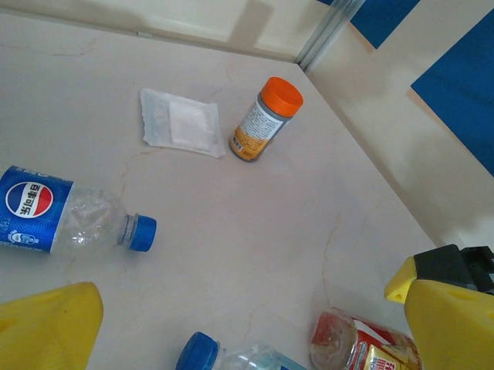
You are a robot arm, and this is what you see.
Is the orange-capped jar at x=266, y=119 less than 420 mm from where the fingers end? Yes
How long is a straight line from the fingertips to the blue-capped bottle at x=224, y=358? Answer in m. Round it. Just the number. 0.16
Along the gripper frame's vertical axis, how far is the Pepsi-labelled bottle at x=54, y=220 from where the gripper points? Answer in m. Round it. down: 0.04
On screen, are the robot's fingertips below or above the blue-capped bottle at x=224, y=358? Above
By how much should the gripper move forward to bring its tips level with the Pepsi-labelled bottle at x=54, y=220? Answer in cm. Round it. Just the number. 11
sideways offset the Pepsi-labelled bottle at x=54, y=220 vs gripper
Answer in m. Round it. left: 0.14
